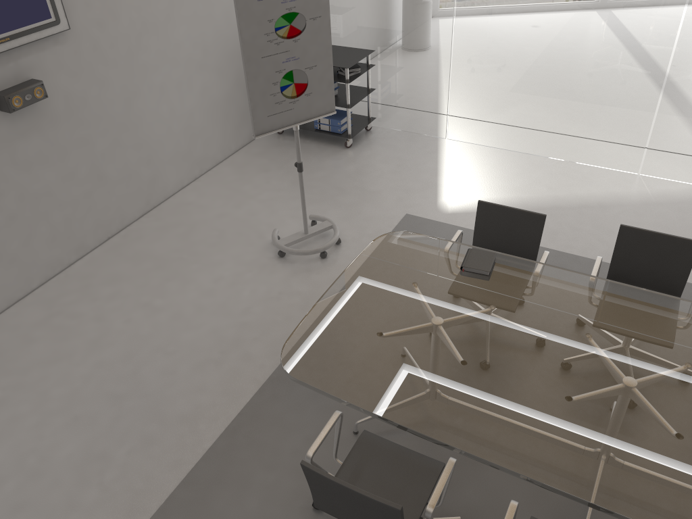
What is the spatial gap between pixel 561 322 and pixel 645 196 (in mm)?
2856

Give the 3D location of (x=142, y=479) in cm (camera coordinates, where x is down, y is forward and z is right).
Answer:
(116, 317, -108)

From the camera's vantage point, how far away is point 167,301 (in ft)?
14.3

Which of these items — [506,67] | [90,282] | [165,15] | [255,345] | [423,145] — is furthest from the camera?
[423,145]

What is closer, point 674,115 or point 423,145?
point 674,115

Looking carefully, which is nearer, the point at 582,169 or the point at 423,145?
the point at 582,169

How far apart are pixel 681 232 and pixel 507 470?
3.34m

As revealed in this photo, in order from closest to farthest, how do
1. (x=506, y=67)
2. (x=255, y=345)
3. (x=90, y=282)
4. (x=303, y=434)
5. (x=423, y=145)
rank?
(x=303, y=434), (x=255, y=345), (x=90, y=282), (x=506, y=67), (x=423, y=145)

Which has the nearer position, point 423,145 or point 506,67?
point 506,67

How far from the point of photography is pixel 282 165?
19.6 ft

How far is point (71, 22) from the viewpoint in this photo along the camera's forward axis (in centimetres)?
422

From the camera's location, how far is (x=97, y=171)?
15.6 ft

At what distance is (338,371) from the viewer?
2.75 meters

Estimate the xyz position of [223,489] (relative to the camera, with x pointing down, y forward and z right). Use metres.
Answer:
(1.19, 3.09, -0.63)

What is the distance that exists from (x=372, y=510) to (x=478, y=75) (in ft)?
15.0

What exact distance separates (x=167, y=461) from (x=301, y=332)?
108cm

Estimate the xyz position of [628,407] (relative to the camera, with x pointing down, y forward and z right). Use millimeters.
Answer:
(621, 2520, 1187)

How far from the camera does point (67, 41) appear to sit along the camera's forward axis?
423cm

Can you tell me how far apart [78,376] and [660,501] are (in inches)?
128

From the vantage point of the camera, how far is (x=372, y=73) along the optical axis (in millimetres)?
6280

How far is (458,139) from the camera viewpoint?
20.4 ft

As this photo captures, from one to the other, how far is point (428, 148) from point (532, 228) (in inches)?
105

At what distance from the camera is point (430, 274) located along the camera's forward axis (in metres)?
3.30
